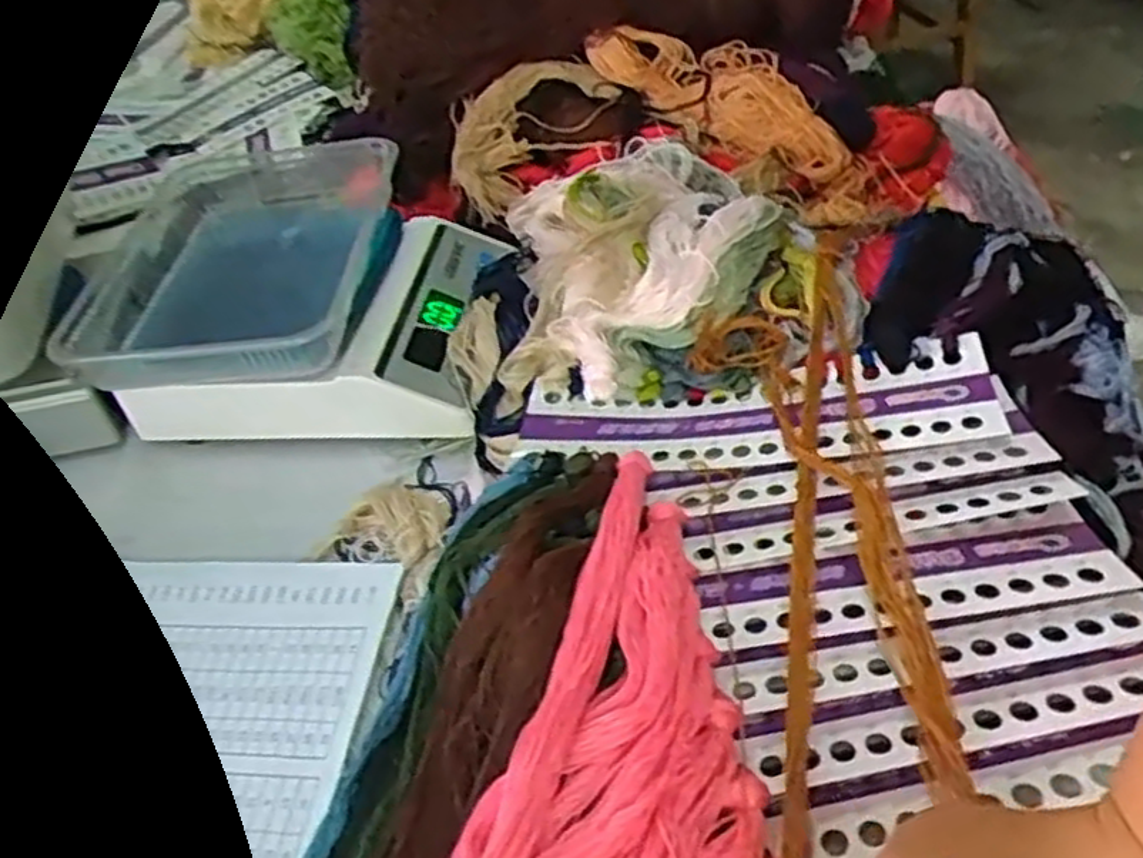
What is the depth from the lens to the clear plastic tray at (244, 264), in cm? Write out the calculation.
Edges: (52, 360), (396, 150)
Actual size parallel to the image plane: about 27.0 cm
Size in pixels = sqrt((396 - 52)^2 + (360 - 150)^2) = 403 px
Focal length: about 970 px
Distance from the camera = focal length * actual size / size in pixels = 970 * 27.0 / 403 = 65.0 cm
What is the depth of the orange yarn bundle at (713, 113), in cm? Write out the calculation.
Edges: (602, 32), (871, 219)
Actual size parallel to the image plane: about 24.9 cm
Size in pixels = sqrt((871 - 602)^2 + (219 - 32)^2) = 328 px
Distance from the camera = focal length * actual size / size in pixels = 970 * 24.9 / 328 = 73.6 cm
